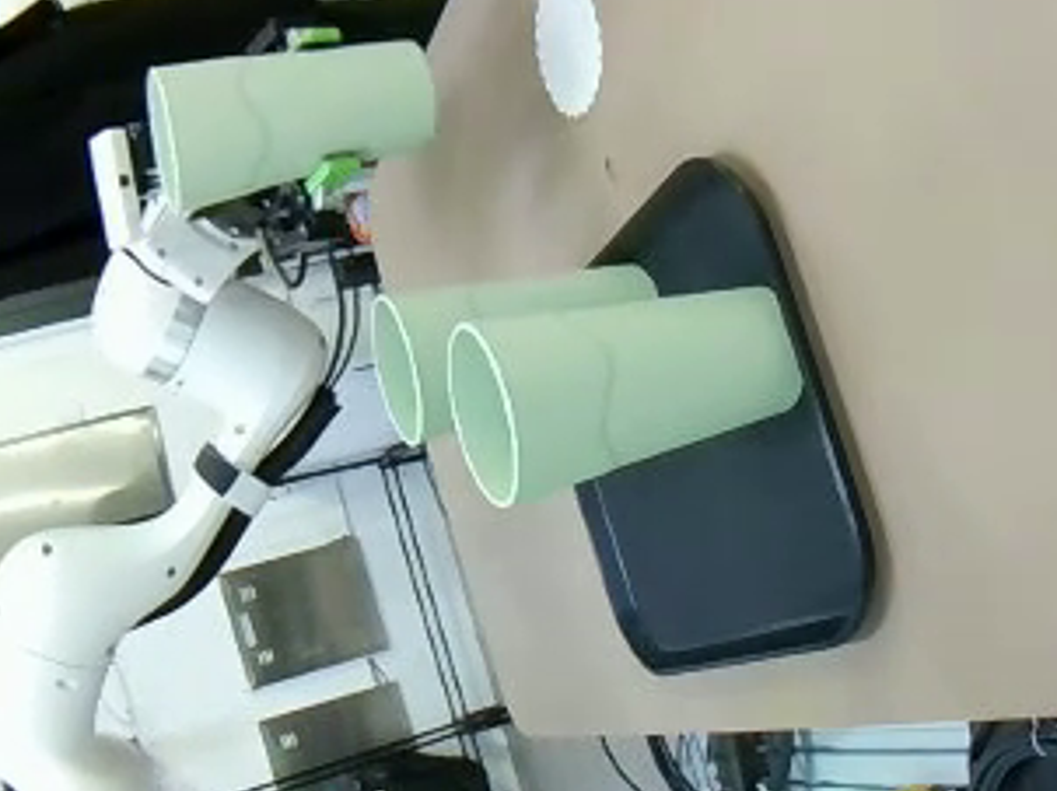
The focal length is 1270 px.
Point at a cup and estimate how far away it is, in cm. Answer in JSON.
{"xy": [561, 397], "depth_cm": 54.7}
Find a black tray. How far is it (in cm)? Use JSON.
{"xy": [733, 540], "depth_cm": 73.2}
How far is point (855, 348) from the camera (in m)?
0.579
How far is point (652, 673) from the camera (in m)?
0.896
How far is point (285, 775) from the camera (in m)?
4.137
